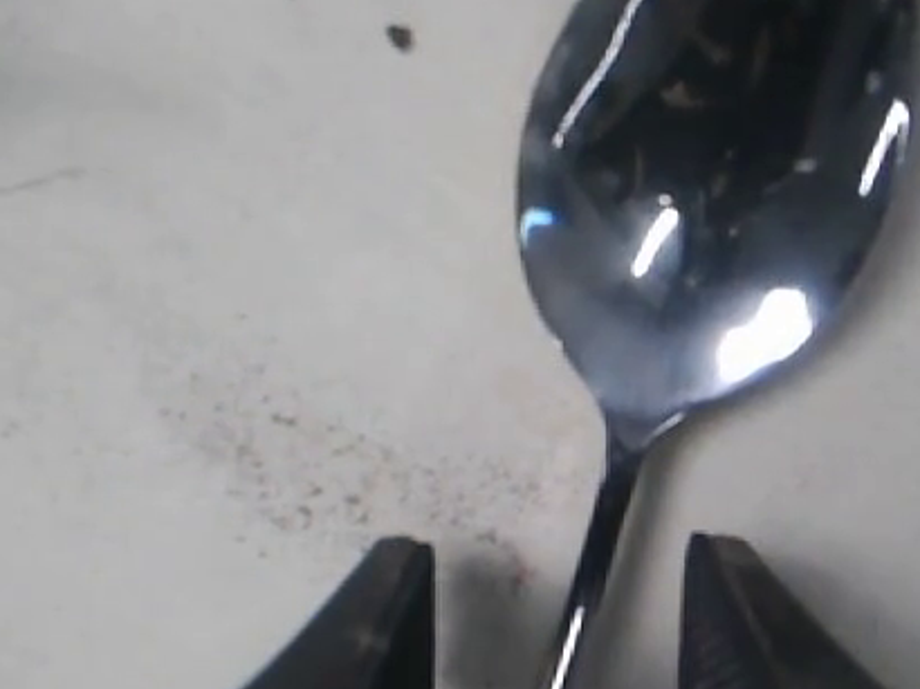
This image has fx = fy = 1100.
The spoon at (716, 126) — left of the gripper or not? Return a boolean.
false
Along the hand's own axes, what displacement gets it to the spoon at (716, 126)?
0.015 m right / 0.052 m up / 0.007 m forward
